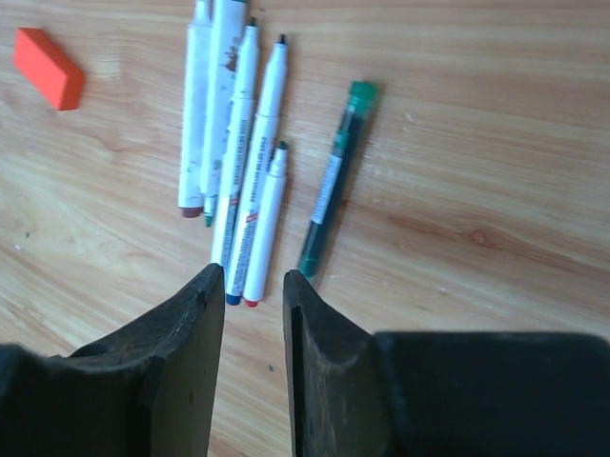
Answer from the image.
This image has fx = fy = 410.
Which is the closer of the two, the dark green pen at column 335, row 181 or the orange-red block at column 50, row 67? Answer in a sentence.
It's the dark green pen.
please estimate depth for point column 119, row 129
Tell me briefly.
Roughly 9.0 inches.
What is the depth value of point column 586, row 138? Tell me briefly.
5.3 inches from the camera.
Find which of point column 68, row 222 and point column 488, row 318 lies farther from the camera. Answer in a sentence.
Point column 68, row 222 sits farther back.
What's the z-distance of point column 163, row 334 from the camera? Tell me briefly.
Roughly 3.3 inches.
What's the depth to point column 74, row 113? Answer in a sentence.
The camera is 9.6 inches from point column 74, row 113.
